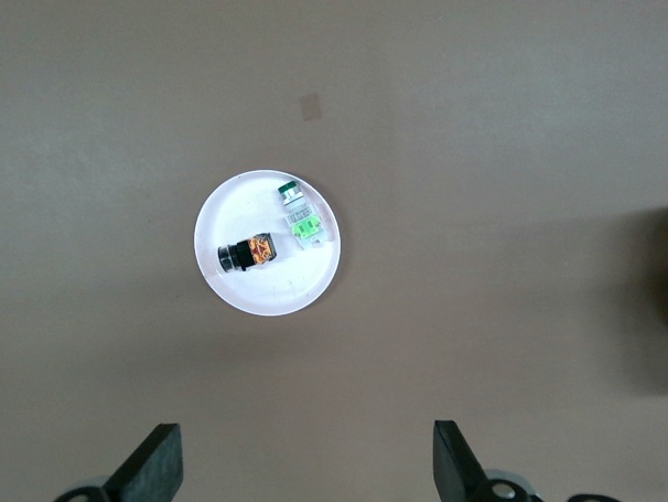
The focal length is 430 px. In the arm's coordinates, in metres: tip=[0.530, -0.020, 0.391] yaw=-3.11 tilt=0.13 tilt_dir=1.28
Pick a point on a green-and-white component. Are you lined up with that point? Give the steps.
Green-and-white component: at (300, 217)
Where the gripper would land: (341, 254)
Error right in the image ≈ -0.048 m
Error up in the image ≈ 0.051 m
Image right, in the arm's axes = (cos(yaw), sin(yaw)) = (cos(-3.11), sin(-3.11)) = (-1.000, -0.032)
Image up, in the arm's axes = (-sin(yaw), cos(yaw)) = (0.032, -1.000)
Move = error right × image right + error up × image up = -0.048 × (-1.000, -0.032) + 0.051 × (0.032, -1.000) = (0.050, -0.049) m
New position = tip + move = (0.530, -0.020) + (0.050, -0.049) = (0.580, -0.069) m
Length of the move = √(0.050² + (-0.049)²) = 0.070 m
Lined up (within 0.02 m)? 0.070 ≥ 0.02, so no
